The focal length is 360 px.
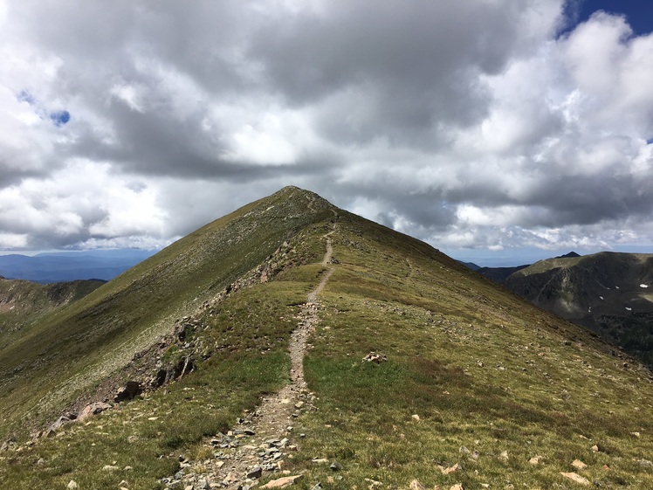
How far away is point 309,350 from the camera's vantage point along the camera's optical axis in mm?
29641

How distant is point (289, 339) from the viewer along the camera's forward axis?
32.1 meters

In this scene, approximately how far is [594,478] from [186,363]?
28.1 metres

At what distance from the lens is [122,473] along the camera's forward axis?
42.3 ft

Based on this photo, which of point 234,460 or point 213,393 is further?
point 213,393

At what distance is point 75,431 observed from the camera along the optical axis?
56.8ft

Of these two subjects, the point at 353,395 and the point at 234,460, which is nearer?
the point at 234,460

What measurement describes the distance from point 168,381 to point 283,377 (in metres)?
11.3

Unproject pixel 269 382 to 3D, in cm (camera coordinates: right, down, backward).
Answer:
(-395, 948, -2477)

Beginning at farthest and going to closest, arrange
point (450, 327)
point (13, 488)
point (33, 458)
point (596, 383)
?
point (450, 327) → point (596, 383) → point (33, 458) → point (13, 488)

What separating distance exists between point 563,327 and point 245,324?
70138 millimetres

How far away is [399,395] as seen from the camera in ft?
73.6

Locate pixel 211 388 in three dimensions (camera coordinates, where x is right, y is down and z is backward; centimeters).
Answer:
(-766, 956, -2391)

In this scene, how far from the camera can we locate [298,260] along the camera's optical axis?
213 feet

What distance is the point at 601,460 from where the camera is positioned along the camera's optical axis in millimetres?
14758

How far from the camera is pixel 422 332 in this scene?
115 ft

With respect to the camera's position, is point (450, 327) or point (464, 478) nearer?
point (464, 478)

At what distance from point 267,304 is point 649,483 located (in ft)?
106

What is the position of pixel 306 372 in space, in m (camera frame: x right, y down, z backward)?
(-1.43, 9.30, -26.14)

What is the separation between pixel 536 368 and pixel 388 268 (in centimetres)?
3855

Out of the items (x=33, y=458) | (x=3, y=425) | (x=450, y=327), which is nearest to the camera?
(x=33, y=458)

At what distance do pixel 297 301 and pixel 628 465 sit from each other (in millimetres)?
30736

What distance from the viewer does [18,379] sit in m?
71.8
